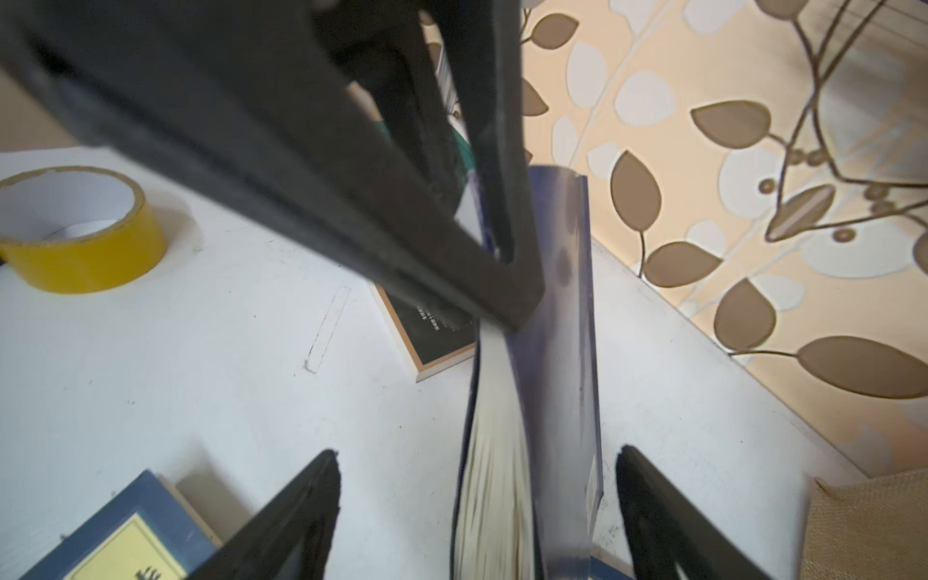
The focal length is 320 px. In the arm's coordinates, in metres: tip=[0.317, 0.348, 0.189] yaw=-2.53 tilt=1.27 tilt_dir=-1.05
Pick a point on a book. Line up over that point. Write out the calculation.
Book: pixel (143, 538)
Spot straight below the gripper: (398, 561)
Gap right in the image: about -0.137 m
Gap up in the image: about 0.001 m
Image right, in the arm's axes = (cos(yaw), sin(yaw)) = (cos(-2.53), sin(-2.53)) = (-0.819, -0.574)
Image up, in the arm's axes = (-sin(yaw), cos(yaw)) = (0.574, -0.819)
Move = gap right * image right + gap up * image up = -0.137 * (-0.819, -0.574) + 0.001 * (0.574, -0.819) = (0.113, 0.078) m
New position = tip + move = (0.317, 0.348) + (0.113, 0.078) = (0.430, 0.426) m
Length of the move = sqrt(0.113^2 + 0.078^2) = 0.137 m
Already lined up (within 0.02 m)? 0.137 >= 0.02, so no
